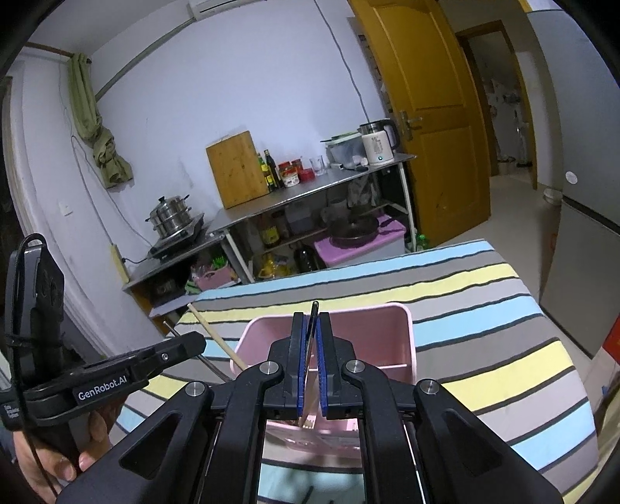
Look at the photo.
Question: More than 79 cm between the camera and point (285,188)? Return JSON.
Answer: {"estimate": true}

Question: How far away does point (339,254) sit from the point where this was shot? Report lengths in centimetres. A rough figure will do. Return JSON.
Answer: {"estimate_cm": 134}

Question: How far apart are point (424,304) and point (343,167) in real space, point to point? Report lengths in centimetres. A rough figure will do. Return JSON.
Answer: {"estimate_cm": 123}

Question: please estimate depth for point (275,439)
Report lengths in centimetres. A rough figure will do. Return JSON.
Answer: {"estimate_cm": 23}

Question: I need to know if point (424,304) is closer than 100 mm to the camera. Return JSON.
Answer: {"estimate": false}

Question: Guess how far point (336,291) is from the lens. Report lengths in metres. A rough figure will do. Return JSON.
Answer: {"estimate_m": 0.45}

